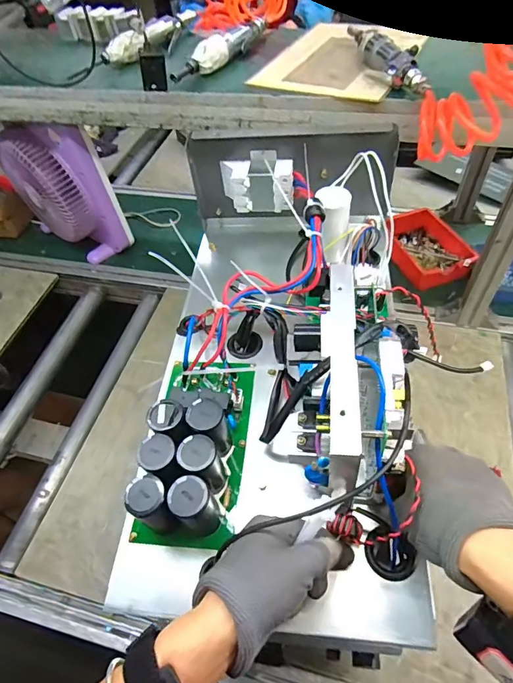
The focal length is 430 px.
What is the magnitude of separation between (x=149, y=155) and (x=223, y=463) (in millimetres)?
1277

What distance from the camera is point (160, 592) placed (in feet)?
1.212

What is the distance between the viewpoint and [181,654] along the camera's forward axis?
252mm

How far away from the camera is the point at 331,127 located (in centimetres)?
64.8

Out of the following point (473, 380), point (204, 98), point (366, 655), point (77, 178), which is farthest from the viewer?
point (77, 178)

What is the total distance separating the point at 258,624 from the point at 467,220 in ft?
3.377

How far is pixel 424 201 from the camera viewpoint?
3.523ft

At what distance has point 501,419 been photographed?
0.711 metres

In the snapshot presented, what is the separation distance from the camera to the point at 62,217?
36.72 inches

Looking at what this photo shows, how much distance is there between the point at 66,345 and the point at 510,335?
912mm

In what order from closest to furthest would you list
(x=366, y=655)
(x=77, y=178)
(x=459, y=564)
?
(x=459, y=564) → (x=366, y=655) → (x=77, y=178)

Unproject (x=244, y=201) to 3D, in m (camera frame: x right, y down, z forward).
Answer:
(-0.016, -0.192, 0.582)

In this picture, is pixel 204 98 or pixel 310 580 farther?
pixel 204 98

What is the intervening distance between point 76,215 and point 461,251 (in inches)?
33.79

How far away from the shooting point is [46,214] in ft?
3.293

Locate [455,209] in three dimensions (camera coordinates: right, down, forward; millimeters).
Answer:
(478, -317, 1023)

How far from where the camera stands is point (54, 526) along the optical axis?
0.658 metres

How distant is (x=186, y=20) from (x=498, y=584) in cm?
99.3

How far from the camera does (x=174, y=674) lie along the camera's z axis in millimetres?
246

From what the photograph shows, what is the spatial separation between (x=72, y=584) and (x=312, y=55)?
3.021ft

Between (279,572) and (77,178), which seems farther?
(77,178)

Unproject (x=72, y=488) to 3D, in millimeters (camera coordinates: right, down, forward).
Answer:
(-299, 239, 694)

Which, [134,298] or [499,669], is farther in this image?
[134,298]
